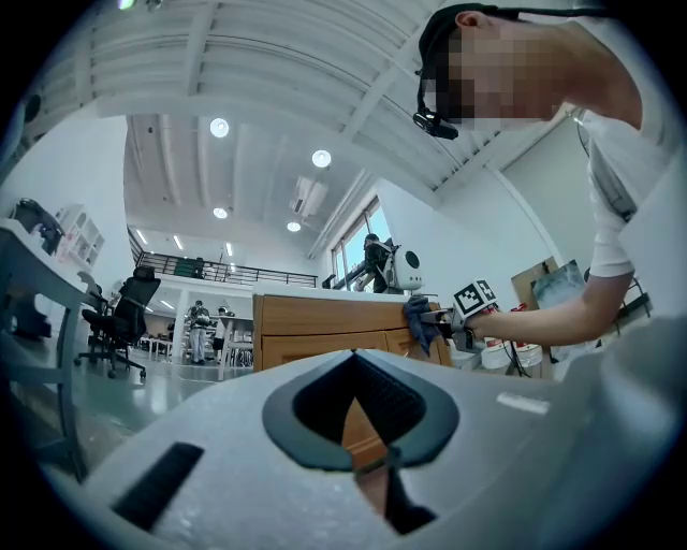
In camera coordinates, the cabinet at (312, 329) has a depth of 294 millimeters.
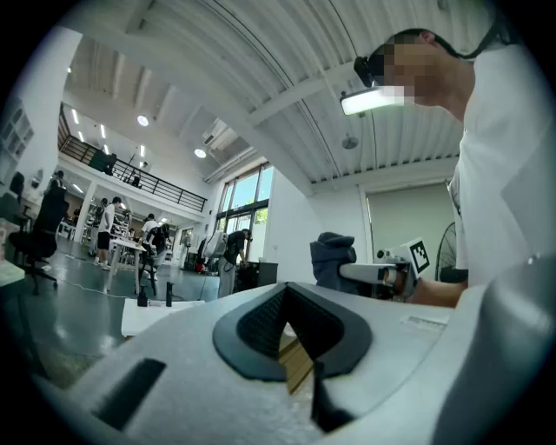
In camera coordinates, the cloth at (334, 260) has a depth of 193 millimeters.
